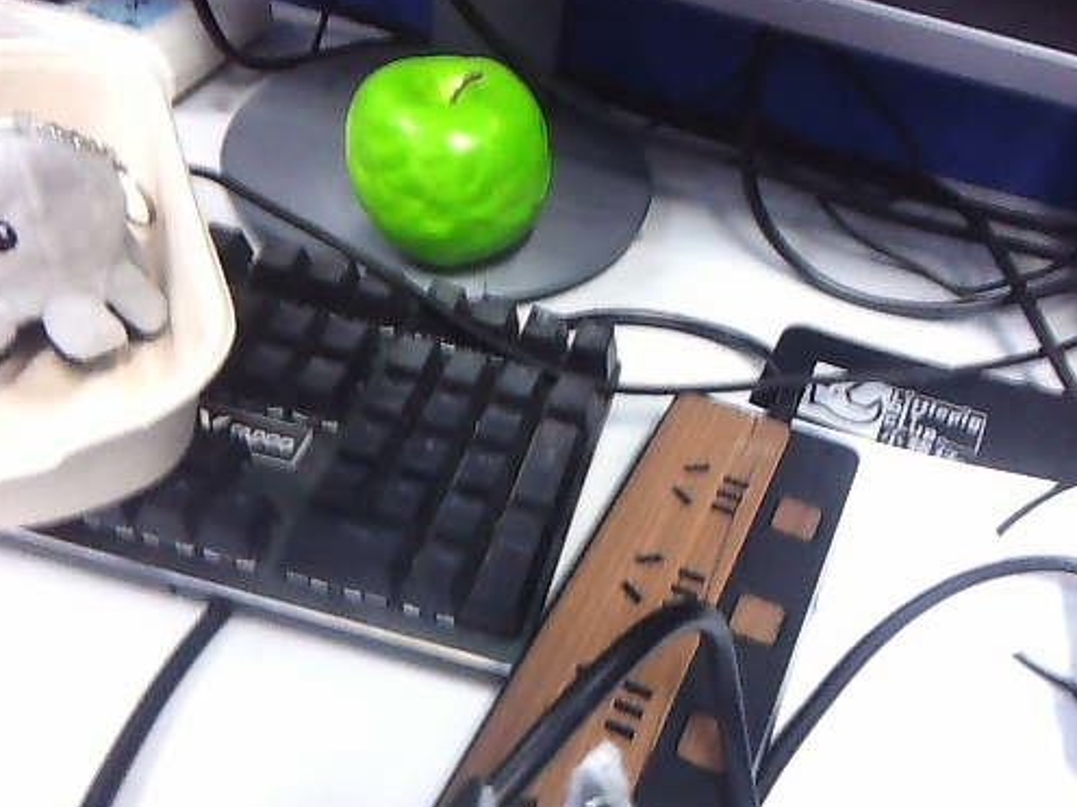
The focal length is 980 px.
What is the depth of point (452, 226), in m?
0.379
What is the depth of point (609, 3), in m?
0.524
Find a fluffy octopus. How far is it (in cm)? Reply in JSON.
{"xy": [29, 239], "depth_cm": 28.7}
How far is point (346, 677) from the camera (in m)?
0.298
